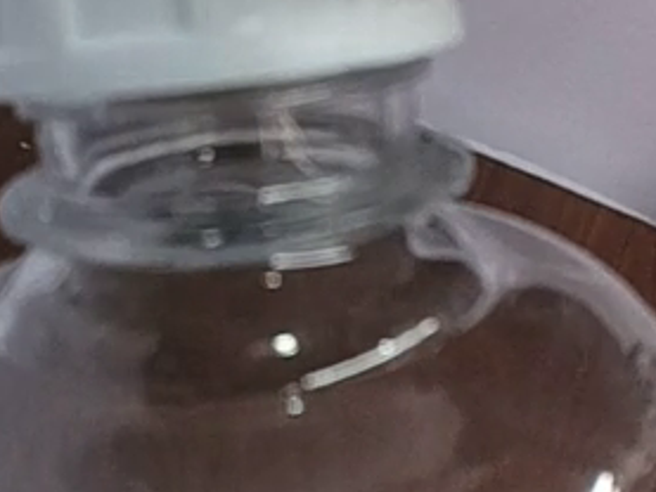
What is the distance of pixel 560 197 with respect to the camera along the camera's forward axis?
0.678 metres

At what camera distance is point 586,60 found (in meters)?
0.675

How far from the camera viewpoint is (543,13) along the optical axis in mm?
664

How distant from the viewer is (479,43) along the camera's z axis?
2.313ft
